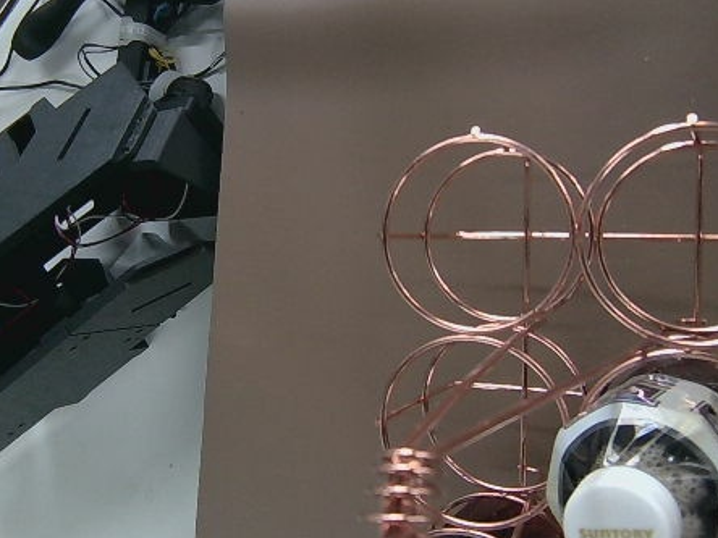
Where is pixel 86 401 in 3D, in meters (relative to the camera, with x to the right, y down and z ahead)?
(-0.262, 0.128, 0.714)

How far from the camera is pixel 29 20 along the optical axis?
689 mm

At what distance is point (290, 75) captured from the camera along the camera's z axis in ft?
1.747

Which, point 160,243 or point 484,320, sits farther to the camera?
point 160,243

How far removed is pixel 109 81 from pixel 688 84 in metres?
0.416

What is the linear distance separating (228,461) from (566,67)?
356mm

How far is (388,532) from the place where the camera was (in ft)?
0.935

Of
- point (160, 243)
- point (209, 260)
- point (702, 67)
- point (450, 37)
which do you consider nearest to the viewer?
point (702, 67)

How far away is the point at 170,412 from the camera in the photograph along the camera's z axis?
2.238 ft

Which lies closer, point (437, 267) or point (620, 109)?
point (620, 109)

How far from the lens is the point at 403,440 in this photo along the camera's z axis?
50.6cm

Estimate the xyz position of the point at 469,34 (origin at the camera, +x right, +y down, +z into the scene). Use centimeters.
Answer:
(7.2, -15.3, 49.4)

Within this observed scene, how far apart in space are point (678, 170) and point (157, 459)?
1.638 ft

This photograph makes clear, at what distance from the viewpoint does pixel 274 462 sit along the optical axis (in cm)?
53.7

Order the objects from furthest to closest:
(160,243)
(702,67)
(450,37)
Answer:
(160,243) → (450,37) → (702,67)

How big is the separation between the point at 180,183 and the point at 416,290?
0.225 m

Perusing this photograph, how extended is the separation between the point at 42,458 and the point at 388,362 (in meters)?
0.417

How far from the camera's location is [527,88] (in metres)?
0.482

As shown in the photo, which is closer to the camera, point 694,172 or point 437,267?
point 694,172

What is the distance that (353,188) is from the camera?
0.518 metres

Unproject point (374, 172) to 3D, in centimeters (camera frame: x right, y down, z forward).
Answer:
(1.0, -6.6, 51.3)

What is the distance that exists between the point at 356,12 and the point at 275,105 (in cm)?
8.6

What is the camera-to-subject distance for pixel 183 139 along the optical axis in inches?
21.62
